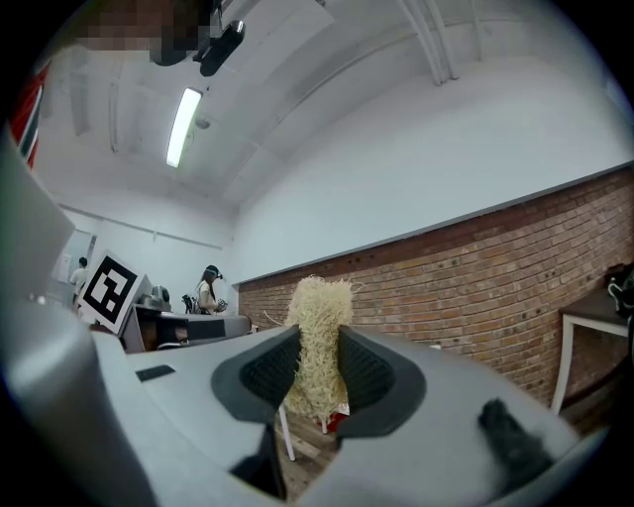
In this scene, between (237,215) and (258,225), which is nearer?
(258,225)

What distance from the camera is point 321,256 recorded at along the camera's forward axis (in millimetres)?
1259

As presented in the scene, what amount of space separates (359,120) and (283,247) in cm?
167.4

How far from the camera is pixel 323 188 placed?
1.420 metres

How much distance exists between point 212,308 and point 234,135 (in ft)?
8.037

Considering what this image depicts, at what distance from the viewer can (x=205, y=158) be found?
1.893 m

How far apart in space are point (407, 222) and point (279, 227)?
1.402 meters

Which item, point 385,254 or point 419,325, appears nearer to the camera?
point 419,325

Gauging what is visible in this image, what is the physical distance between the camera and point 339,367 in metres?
0.099

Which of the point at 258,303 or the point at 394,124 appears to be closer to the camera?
the point at 394,124

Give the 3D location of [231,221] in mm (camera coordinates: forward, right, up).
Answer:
(2944, -1921, 698)

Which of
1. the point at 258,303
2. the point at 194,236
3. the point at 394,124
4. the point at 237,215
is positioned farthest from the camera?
the point at 237,215

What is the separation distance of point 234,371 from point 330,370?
3.09 inches

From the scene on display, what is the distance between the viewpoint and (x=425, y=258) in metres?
0.864

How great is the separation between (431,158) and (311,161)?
4.344 ft

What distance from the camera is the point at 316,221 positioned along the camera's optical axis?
1390mm

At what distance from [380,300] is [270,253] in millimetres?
1343

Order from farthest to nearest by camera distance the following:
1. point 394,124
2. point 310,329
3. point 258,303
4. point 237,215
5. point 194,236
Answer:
point 237,215 > point 194,236 > point 258,303 > point 394,124 > point 310,329

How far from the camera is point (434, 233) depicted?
850 mm

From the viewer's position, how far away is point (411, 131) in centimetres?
91.1

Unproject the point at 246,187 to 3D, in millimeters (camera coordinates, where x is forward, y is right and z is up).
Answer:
(2630, -1442, 1291)

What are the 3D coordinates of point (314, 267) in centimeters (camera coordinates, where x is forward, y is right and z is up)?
(148.0, -5.2, -14.5)

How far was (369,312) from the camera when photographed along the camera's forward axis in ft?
3.374
